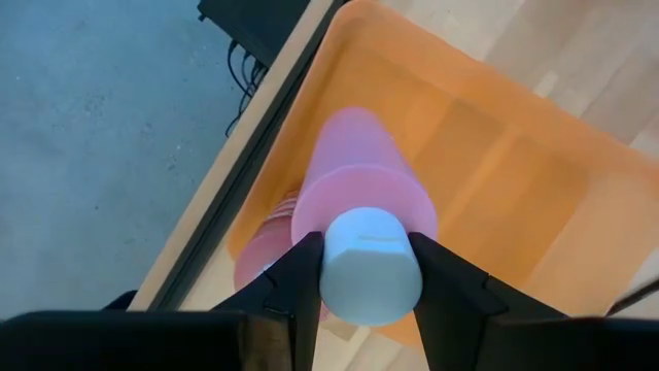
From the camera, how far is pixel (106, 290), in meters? 1.189 meters.
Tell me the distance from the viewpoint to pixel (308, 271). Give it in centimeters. 7.6 centimeters.
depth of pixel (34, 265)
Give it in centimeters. 118.7 centimeters.
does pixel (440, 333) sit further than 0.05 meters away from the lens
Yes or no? Yes.
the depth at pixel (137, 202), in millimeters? 1140 millimeters.
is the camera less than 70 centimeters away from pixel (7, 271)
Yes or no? No.
